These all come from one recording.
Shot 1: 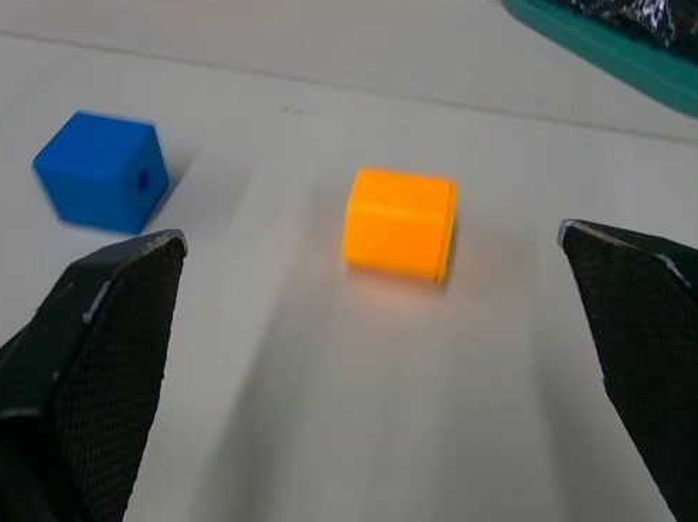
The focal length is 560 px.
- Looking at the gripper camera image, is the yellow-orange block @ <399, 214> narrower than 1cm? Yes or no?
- no
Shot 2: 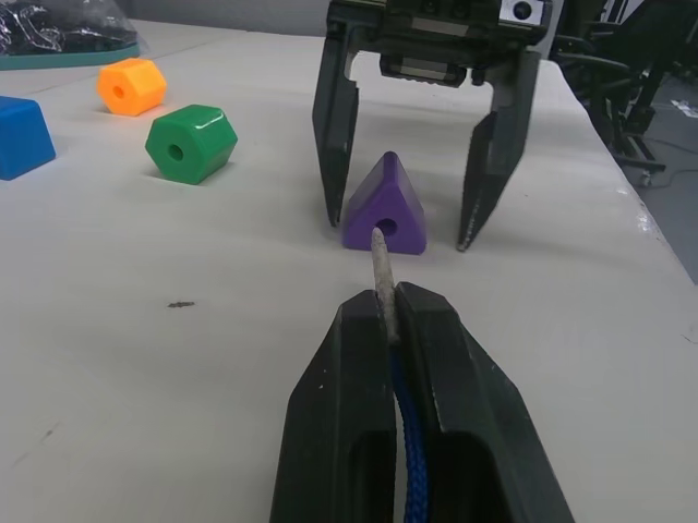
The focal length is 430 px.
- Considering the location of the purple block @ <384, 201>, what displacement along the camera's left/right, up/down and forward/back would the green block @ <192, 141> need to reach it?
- right 8.1cm, down 3.1cm, back 3.4cm
